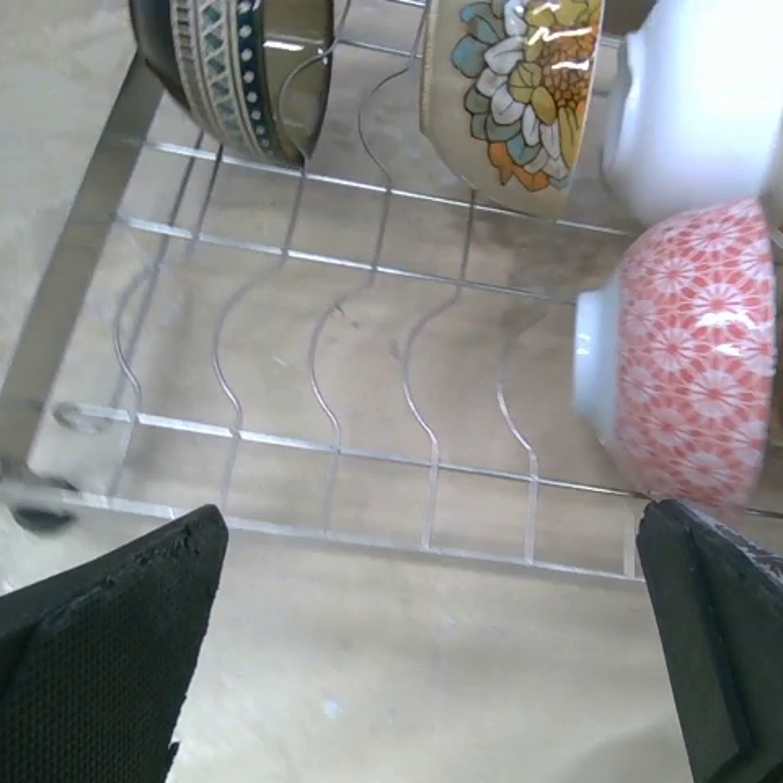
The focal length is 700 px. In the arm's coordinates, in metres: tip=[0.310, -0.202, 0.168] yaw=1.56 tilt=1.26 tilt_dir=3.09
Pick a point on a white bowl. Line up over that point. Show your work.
White bowl: at (694, 110)
Going straight down, the gripper lands at: (411, 612)
Error right in the picture ≈ 0.097 m
Error up in the picture ≈ 0.176 m
Picture right, in the arm's axes = (cos(yaw), sin(yaw)) = (cos(1.56), sin(1.56)) = (0.011, 1.000)
Picture up, in the arm's axes = (-sin(yaw), cos(yaw)) = (-1.000, 0.011)
Move = error right × picture right + error up × picture up = 0.097 × (0.011, 1.000) + 0.176 × (-1.000, 0.011) = (-0.175, 0.099) m
Target = tip + move = (0.310, -0.202) + (-0.175, 0.099) = (0.135, -0.103) m
Length of the move = √((-0.175)² + 0.099²) = 0.201 m
Lined up to begin with (within 0.02 m)? 0.201 ≥ 0.02, so no
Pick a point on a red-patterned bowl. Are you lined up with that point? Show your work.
Red-patterned bowl: at (676, 322)
Going straight down, the gripper lands at: (411, 612)
Error right in the picture ≈ 0.070 m
Error up in the picture ≈ 0.070 m
Picture right, in the arm's axes = (cos(yaw), sin(yaw)) = (cos(1.56), sin(1.56)) = (0.011, 1.000)
Picture up, in the arm's axes = (-sin(yaw), cos(yaw)) = (-1.000, 0.011)
Move = error right × picture right + error up × picture up = 0.070 × (0.011, 1.000) + 0.070 × (-1.000, 0.011) = (-0.069, 0.071) m
Target = tip + move = (0.310, -0.202) + (-0.069, 0.071) = (0.241, -0.131) m
Length of the move = √((-0.069)² + 0.071²) = 0.099 m
Lined up (within 0.02 m)? 0.099 ≥ 0.02, so no
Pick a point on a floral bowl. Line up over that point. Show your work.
Floral bowl: at (508, 48)
Going straight down, the gripper lands at: (411, 612)
Error right in the picture ≈ 0.022 m
Error up in the picture ≈ 0.187 m
Picture right, in the arm's axes = (cos(yaw), sin(yaw)) = (cos(1.56), sin(1.56)) = (0.011, 1.000)
Picture up, in the arm's axes = (-sin(yaw), cos(yaw)) = (-1.000, 0.011)
Move = error right × picture right + error up × picture up = 0.022 × (0.011, 1.000) + 0.187 × (-1.000, 0.011) = (-0.187, 0.024) m
Target = tip + move = (0.310, -0.202) + (-0.187, 0.024) = (0.123, -0.178) m
Length of the move = √((-0.187)² + 0.024²) = 0.189 m
Lined up to begin with (within 0.02 m)? 0.189 ≥ 0.02, so no
